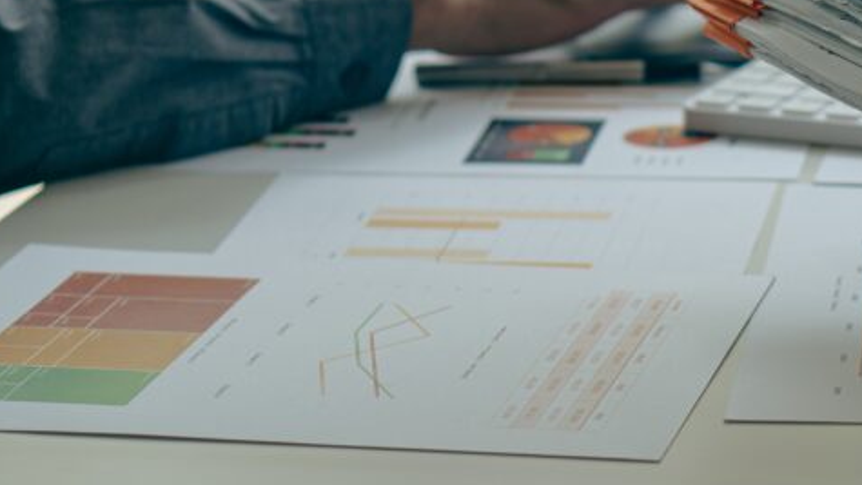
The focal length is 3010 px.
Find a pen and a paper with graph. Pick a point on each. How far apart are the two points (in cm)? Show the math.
Pen: pixel (554, 69), depth ~ 122.5 cm
Paper with graph: pixel (518, 140), depth ~ 115.4 cm
Gap in the image plane ~ 2.4 cm
Depth gap = 122.5 - 115.4 = 7.1 cm
Distance = sqrt(gap in the image plane**2 + depth gap**2) = sqrt(2.4**2 + 7.1**2) = 7.5 cm
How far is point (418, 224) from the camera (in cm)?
107.3
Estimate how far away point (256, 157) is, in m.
1.14
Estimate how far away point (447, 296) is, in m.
1.01
